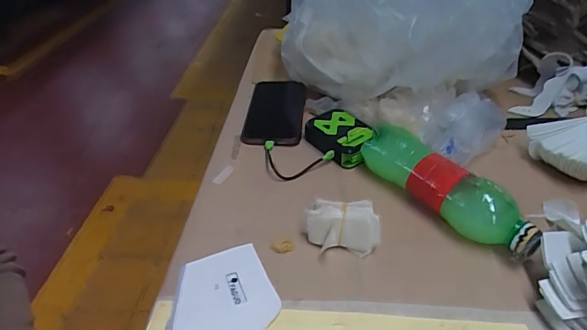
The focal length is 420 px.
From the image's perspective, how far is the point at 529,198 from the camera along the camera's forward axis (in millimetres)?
513

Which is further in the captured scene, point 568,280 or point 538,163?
point 538,163

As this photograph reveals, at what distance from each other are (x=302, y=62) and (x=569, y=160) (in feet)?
1.135

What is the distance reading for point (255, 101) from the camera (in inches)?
26.59

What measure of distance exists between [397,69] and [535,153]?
0.187m

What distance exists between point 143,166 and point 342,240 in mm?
1545

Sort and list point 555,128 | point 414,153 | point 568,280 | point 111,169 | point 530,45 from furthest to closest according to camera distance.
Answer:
point 111,169
point 530,45
point 555,128
point 414,153
point 568,280

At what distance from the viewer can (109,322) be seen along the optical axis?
3.664 ft

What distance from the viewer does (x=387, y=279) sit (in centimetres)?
38.1

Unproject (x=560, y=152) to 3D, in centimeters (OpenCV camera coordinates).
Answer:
(30.0, -1.4, 47.2)

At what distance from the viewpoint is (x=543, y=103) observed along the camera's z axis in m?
0.588

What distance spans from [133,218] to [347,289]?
1.185 metres

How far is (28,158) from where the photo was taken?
1.817 m

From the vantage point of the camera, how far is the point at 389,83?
517 mm

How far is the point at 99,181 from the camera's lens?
1.770 meters

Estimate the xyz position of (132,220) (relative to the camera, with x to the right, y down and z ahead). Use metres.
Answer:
(-0.534, 0.183, 1.396)

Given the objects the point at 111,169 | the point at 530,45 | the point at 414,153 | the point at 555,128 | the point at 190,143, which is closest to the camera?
the point at 414,153

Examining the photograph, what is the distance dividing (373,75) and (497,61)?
149 mm

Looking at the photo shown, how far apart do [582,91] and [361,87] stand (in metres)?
0.322

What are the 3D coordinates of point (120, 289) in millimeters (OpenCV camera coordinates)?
(-491, 354, 1196)

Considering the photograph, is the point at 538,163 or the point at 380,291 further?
the point at 538,163

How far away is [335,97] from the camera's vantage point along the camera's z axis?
58.7cm

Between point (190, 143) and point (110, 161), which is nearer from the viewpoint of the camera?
point (190, 143)
